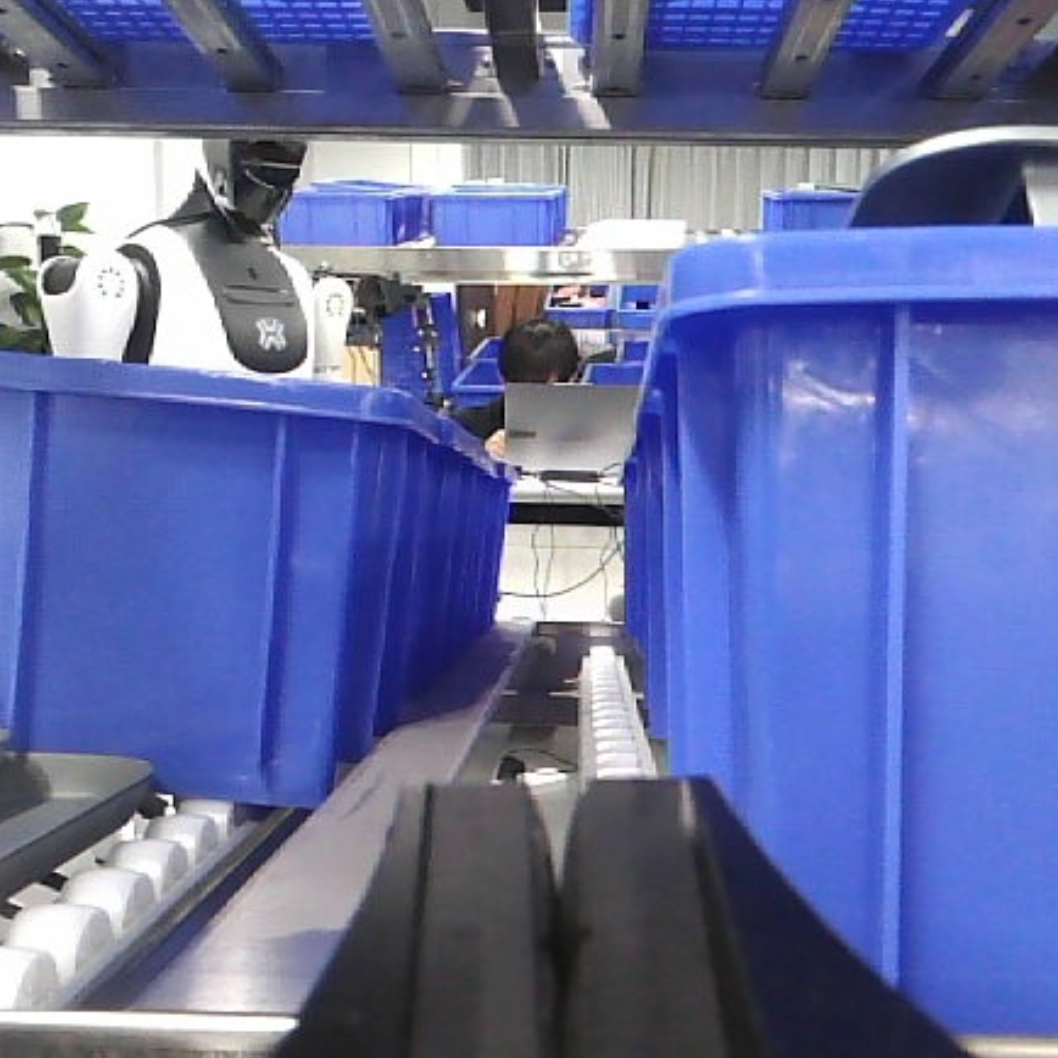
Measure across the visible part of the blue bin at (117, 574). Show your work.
Real size ≈ 15.5 cm
Endpoints: (101, 751), (137, 368)
Apparent size = √((137 − 101)² + (751 − 368)²) = 385 px
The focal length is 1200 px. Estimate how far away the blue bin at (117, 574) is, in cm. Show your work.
Distance = focal length × real size / apparent size = 1200 × 15.5 / 385 = 48.3 cm
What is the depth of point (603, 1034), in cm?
7.8
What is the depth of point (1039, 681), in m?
0.241
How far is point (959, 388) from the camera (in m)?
0.237
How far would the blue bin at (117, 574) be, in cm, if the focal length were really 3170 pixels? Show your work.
Distance = focal length × real size / apparent size = 3170 × 15.5 / 385 = 127.6 cm
